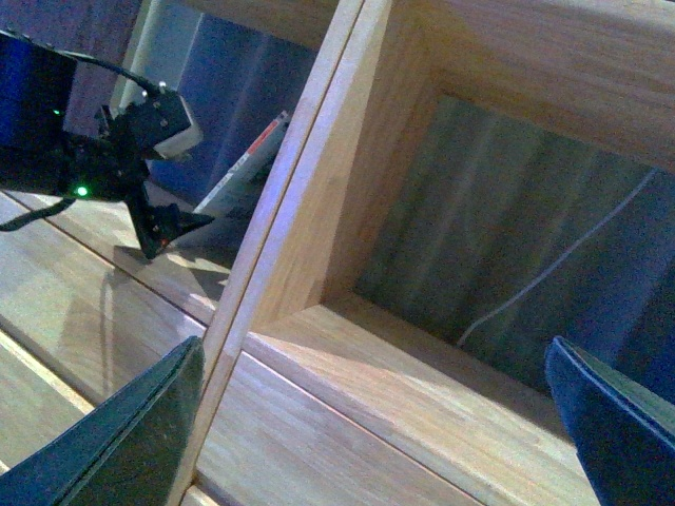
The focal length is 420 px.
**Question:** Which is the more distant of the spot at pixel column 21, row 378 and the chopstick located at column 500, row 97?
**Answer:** No chopstick visible

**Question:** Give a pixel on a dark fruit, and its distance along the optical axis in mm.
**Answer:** Not in this picture

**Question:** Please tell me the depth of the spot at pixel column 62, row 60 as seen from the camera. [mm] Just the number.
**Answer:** 318

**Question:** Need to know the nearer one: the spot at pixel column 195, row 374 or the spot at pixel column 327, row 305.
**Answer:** spot at pixel column 195, row 374

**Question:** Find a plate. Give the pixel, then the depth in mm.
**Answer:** Not in view

